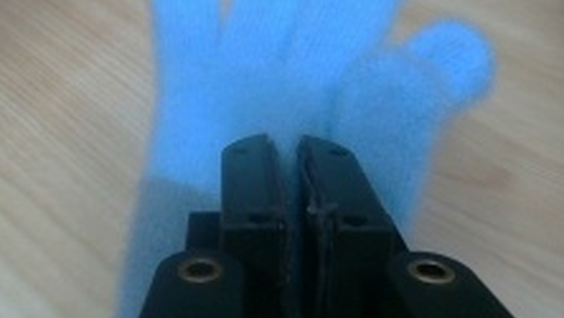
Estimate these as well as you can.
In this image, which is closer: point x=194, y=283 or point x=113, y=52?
point x=194, y=283
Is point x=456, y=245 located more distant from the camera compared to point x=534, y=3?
no
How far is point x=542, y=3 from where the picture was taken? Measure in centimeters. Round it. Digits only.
22
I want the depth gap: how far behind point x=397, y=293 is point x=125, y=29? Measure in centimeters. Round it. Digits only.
14
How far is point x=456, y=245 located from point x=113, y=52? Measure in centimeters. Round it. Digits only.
14
